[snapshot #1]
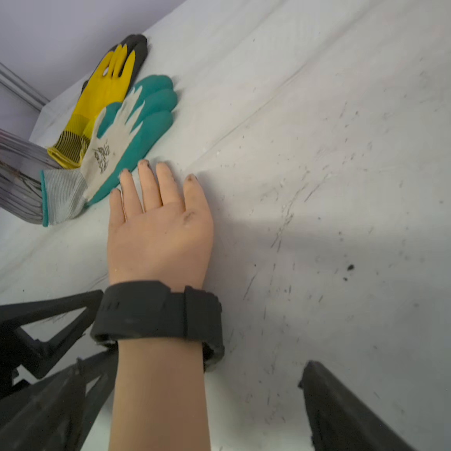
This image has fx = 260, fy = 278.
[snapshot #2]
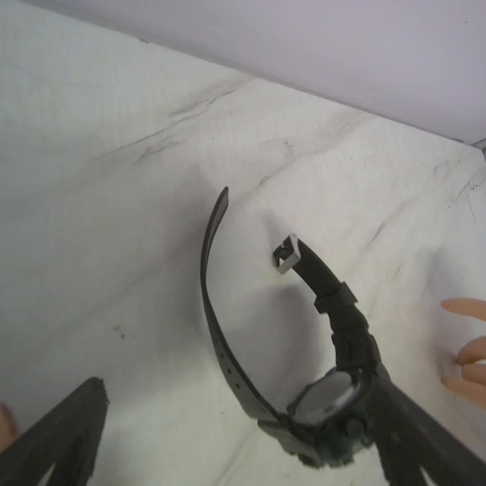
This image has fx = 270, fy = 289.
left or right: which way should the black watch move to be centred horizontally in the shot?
left
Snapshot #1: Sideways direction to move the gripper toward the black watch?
left
